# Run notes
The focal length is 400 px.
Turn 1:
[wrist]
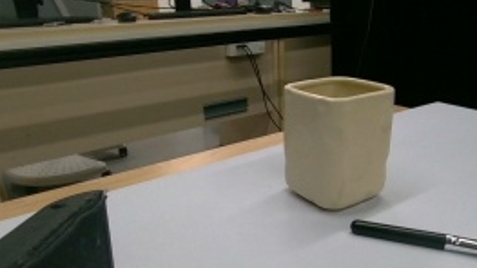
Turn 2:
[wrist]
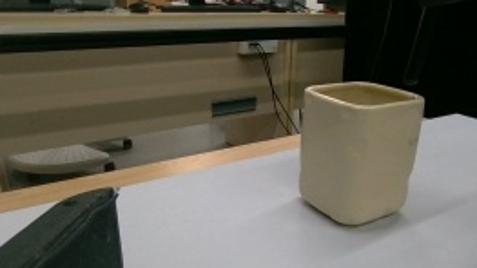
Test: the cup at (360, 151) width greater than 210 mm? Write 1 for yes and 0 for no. 0
